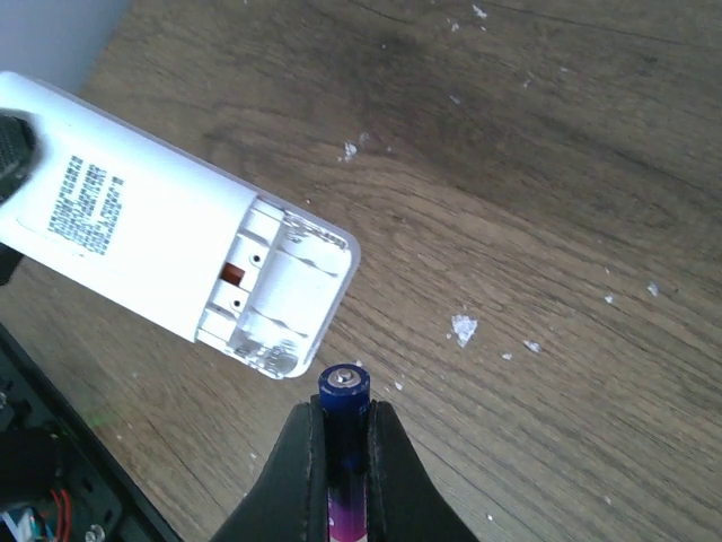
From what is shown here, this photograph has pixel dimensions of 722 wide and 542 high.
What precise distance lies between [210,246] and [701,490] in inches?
10.80

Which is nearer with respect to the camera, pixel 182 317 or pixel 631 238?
pixel 182 317

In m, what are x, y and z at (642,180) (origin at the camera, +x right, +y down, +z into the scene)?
(0.173, -0.055, 0.266)

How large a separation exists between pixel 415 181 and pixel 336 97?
0.341ft

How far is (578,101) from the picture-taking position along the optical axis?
0.946ft

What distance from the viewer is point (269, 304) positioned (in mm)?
145

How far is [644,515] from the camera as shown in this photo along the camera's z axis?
0.777 ft

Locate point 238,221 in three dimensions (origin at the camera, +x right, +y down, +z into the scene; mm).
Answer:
(-36, -15, 132)

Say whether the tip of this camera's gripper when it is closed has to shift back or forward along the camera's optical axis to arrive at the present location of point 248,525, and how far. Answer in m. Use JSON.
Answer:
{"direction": "back", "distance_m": 0.042}

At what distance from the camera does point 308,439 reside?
7.4cm

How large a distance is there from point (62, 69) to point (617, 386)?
0.655m

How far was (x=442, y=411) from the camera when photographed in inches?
11.23

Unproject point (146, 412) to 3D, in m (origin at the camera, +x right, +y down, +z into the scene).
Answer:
(-0.182, 0.121, 0.374)

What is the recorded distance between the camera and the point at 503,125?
304 mm

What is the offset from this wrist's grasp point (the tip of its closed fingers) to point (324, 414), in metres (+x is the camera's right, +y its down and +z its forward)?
(-0.008, -0.007, -0.010)

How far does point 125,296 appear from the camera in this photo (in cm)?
14.0

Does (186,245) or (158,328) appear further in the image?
(158,328)

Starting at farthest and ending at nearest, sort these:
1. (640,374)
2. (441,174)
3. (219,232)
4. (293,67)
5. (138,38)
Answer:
(138,38) > (293,67) > (441,174) > (640,374) > (219,232)

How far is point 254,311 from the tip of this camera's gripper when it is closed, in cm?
6.4

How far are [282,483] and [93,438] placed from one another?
0.420 meters

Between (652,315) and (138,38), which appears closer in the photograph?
(652,315)

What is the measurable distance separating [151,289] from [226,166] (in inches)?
10.82

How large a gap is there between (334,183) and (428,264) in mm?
101

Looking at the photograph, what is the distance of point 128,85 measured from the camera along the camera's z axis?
0.459m

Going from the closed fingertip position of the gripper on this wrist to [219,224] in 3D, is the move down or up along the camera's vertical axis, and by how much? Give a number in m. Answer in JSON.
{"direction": "up", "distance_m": 0.049}

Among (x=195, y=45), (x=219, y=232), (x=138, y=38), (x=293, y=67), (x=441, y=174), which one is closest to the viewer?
(x=219, y=232)

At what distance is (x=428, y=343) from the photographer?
29.7 cm
